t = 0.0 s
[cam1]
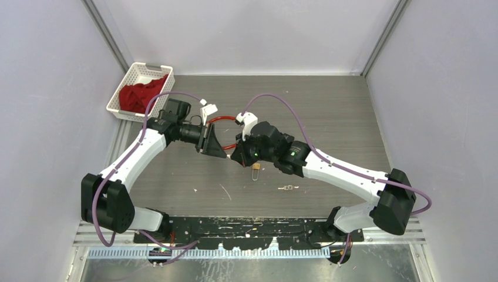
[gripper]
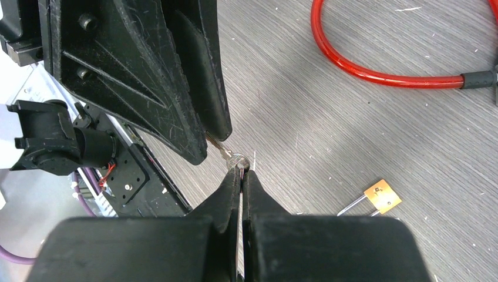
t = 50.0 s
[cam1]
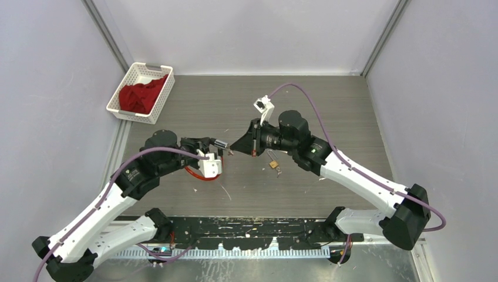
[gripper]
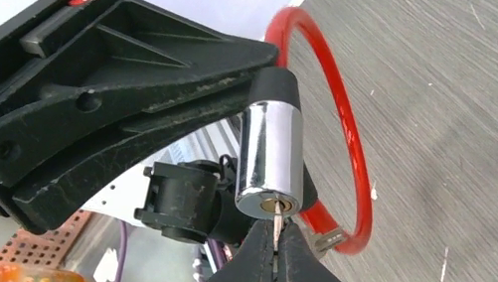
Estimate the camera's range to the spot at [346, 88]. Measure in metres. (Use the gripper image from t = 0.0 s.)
0.307

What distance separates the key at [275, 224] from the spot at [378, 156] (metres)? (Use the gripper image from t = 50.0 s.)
0.339

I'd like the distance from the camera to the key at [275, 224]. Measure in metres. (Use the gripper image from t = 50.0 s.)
0.136

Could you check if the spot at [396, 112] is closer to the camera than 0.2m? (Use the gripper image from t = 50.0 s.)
no

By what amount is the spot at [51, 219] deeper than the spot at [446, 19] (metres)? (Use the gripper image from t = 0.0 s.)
0.207

